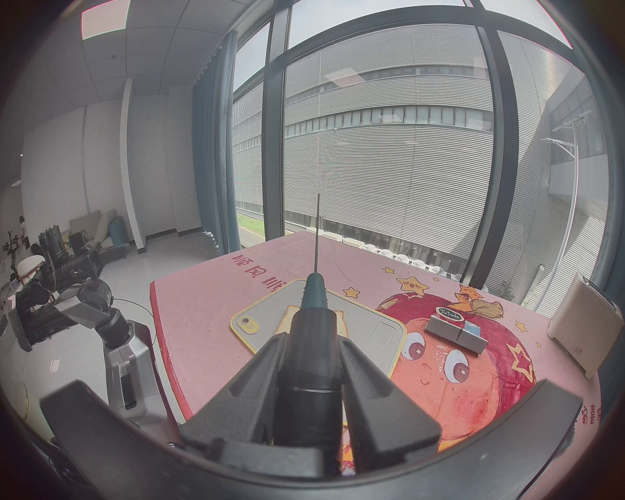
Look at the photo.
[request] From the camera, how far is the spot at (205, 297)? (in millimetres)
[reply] 319 millimetres
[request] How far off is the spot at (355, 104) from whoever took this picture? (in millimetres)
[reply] 770 millimetres
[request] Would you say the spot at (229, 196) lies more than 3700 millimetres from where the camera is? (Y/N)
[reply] N
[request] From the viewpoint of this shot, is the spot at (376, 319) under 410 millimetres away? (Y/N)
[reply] Y
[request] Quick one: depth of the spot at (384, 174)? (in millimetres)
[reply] 822 millimetres
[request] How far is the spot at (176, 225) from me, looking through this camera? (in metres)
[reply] 2.722 metres
